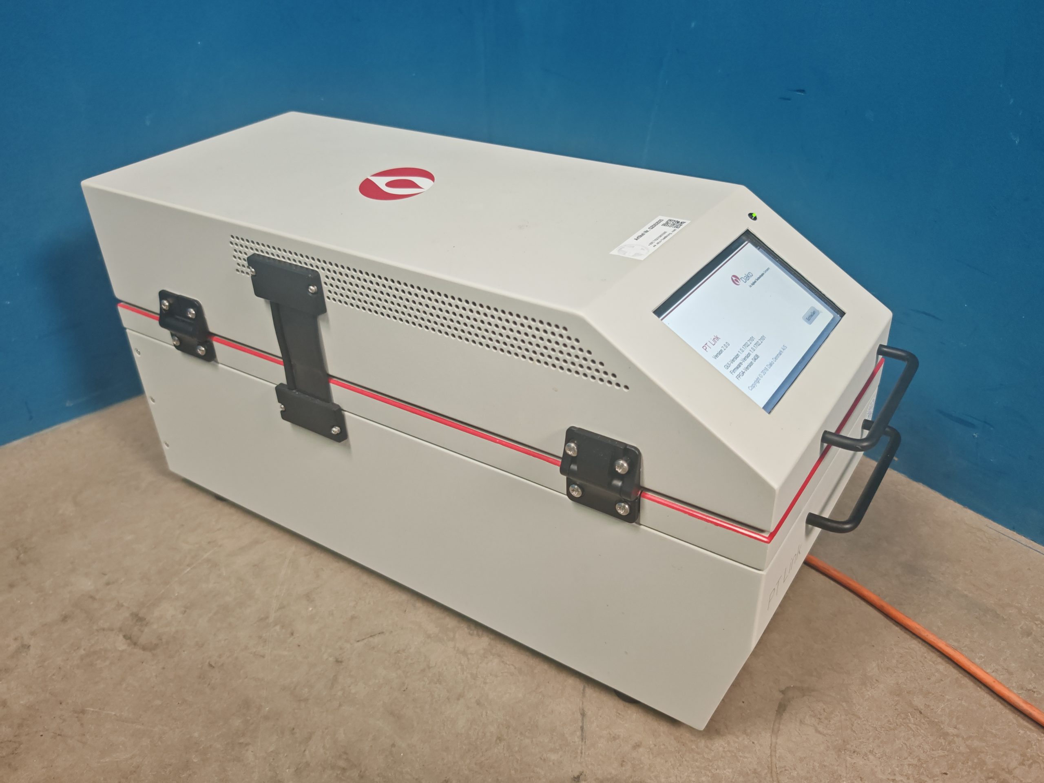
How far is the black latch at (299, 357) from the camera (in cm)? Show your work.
Edge pixels: (282, 261), (319, 434)
Actual size: about 14.6 cm
Apparent size = sqrt((319 - 282)^2 + (434 - 261)^2) = 177 px
Focal length: about 810 px
Depth = focal length * actual size / apparent size = 810 * 14.6 / 177 = 66.8 cm
